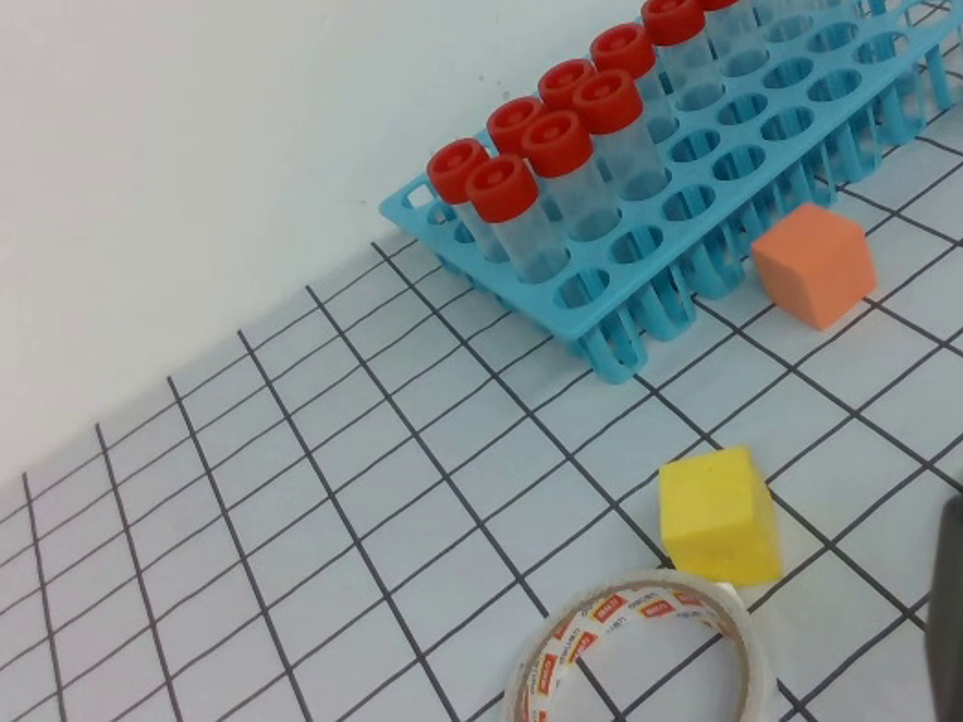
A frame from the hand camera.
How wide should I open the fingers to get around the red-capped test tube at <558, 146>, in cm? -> 2.5cm
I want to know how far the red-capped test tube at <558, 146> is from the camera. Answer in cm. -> The depth is 49.2cm.
